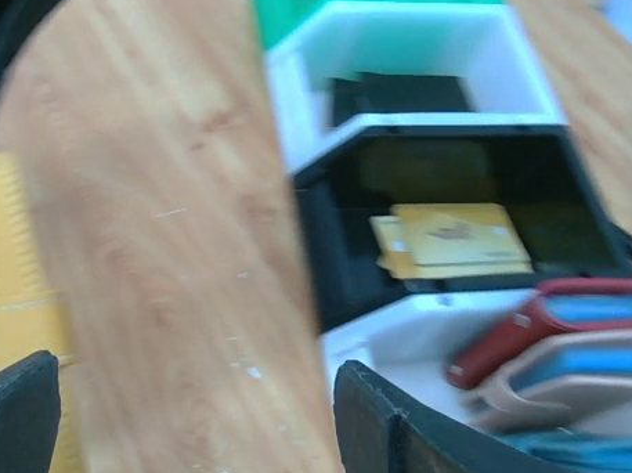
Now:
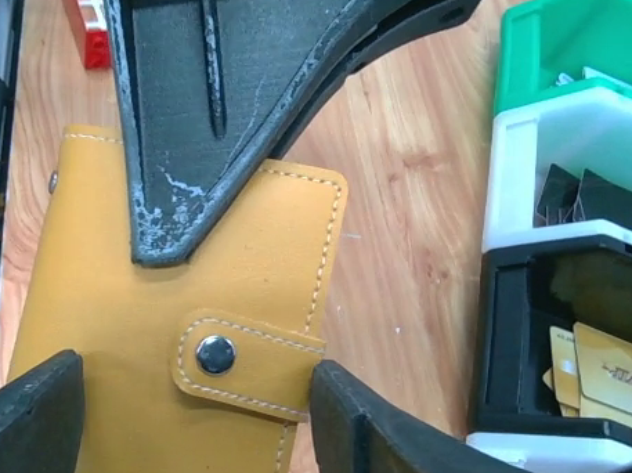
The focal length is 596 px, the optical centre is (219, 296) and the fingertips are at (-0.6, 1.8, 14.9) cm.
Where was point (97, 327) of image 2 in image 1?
out of view
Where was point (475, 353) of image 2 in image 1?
[310, 267]
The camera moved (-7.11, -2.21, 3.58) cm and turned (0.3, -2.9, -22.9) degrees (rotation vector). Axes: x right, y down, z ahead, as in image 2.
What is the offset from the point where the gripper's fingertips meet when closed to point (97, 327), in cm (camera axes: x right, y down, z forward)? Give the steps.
Same point in image 1: out of view, so can't triangulate
Estimated depth ≈ 15.0 cm
Right of the camera = (x - centre x) * depth / focal length = (97 - 219) * 15.0 / 596 = -3.1 cm
Down from the camera = (y - centre y) * depth / focal length = (327 - 296) * 15.0 / 596 = 0.8 cm
From the fingertips = (right, down, depth) - fingertips = (-3.1, 0.8, 15.0) - (-0.6, 1.8, 14.9) = (-2.5, -1.0, 0.1) cm
Between the fingers? maybe
